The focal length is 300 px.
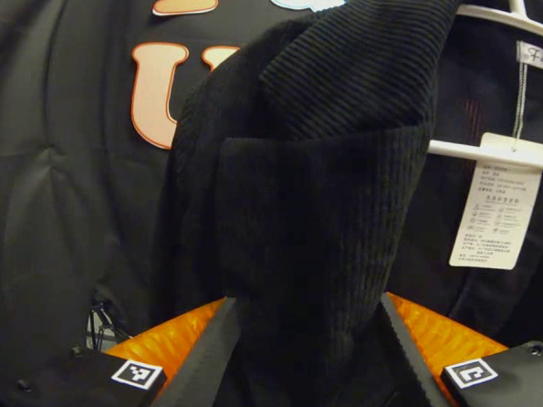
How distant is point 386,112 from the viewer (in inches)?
4.01

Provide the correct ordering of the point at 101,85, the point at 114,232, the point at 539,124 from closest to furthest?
the point at 539,124
the point at 101,85
the point at 114,232

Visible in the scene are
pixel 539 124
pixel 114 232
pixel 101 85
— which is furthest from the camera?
pixel 114 232

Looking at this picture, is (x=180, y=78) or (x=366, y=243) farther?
(x=180, y=78)

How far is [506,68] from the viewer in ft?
0.358

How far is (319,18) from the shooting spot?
119 mm

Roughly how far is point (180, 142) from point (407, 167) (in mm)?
126

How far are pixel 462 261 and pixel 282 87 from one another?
15.4 centimetres

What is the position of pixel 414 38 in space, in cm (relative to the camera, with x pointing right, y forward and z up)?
(5.8, 9.1, 7.6)

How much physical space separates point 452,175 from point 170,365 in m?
0.168

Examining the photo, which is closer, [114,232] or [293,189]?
[293,189]

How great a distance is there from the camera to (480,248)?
0.468ft

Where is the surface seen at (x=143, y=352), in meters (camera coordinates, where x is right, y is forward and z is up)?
(-0.051, 0.092, -0.067)

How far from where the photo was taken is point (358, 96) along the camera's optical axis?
0.352ft

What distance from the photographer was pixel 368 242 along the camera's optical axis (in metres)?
0.113

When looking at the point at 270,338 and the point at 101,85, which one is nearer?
the point at 270,338

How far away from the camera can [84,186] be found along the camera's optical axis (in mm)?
719

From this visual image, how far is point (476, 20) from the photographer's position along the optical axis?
102 millimetres

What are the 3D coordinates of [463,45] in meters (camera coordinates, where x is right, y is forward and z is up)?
(0.106, 0.114, 0.099)

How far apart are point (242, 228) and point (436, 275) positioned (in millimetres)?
124

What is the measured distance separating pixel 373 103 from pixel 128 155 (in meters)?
0.764

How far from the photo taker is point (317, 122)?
0.118 m

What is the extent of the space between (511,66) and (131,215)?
89.1 centimetres
